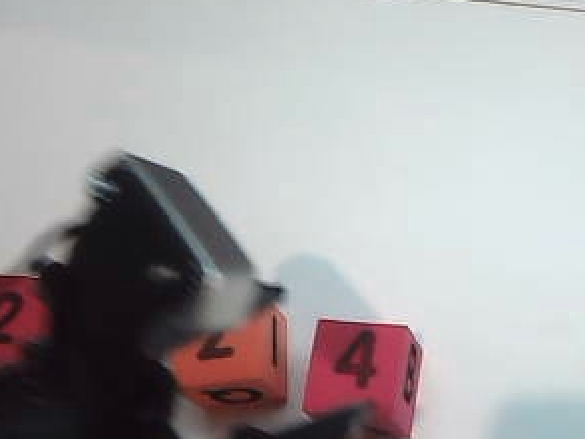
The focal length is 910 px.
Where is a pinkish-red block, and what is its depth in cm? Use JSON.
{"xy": [360, 363], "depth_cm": 47.4}
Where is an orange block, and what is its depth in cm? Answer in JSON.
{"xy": [236, 369], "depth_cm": 48.7}
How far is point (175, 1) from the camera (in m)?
0.662
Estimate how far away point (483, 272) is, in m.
0.534
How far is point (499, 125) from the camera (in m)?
0.569
